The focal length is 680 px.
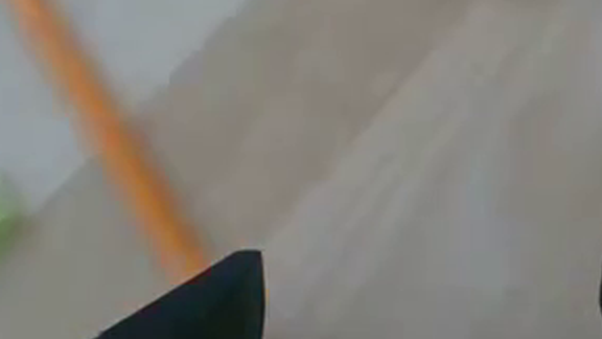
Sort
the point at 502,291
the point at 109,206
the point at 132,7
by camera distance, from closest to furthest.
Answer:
1. the point at 502,291
2. the point at 109,206
3. the point at 132,7

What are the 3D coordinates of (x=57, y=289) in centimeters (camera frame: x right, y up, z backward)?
(-5.1, -2.6, -15.0)

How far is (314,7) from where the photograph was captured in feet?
0.55

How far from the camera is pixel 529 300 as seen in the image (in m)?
0.13

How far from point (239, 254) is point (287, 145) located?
0.05 meters

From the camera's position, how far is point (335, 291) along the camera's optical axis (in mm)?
137

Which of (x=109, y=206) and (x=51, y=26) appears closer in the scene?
(x=109, y=206)

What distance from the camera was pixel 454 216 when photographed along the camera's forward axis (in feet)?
0.45

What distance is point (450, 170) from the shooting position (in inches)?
5.63

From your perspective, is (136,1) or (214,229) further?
(136,1)

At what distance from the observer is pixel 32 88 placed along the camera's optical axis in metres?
0.17

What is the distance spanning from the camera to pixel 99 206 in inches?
6.16

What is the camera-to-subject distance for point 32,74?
0.577 ft

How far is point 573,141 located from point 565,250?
0.081 ft

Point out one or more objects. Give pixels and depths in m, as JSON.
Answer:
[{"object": "slim orange pencil", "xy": [136, 183], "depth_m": 0.154}]

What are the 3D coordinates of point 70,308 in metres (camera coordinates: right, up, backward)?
(-0.048, -0.029, -0.147)

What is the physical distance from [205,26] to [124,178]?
0.144 ft

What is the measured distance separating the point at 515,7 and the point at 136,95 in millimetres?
93
